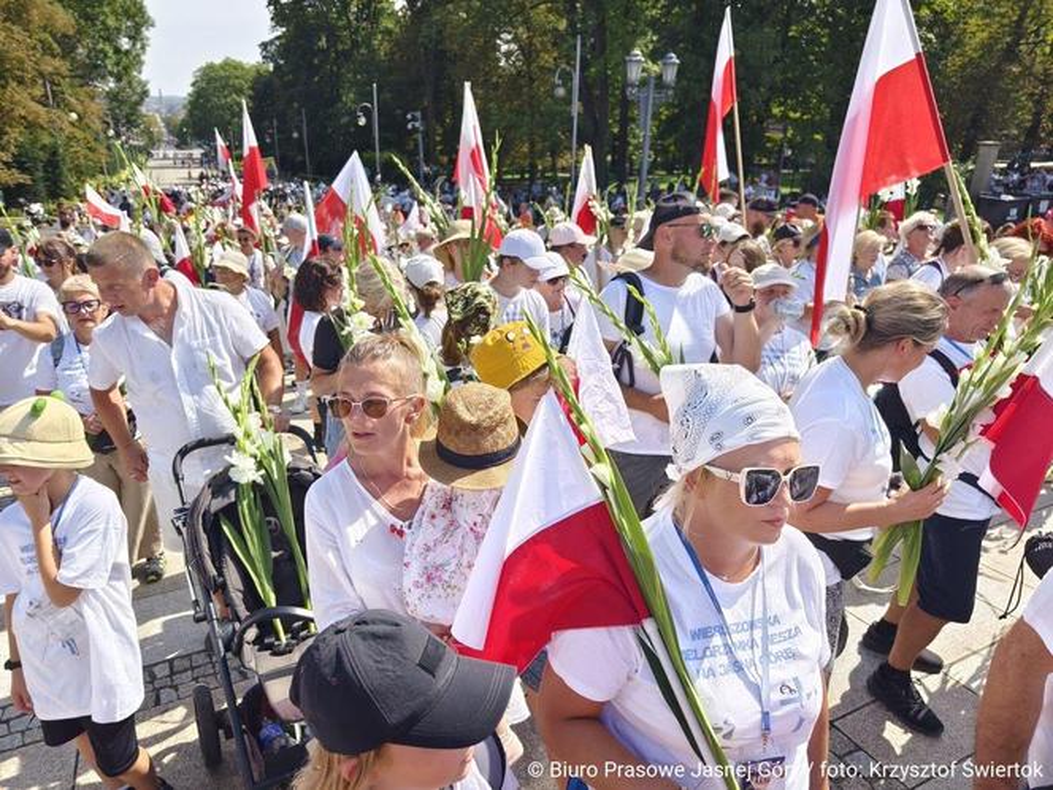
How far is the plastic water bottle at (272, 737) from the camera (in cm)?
277.7
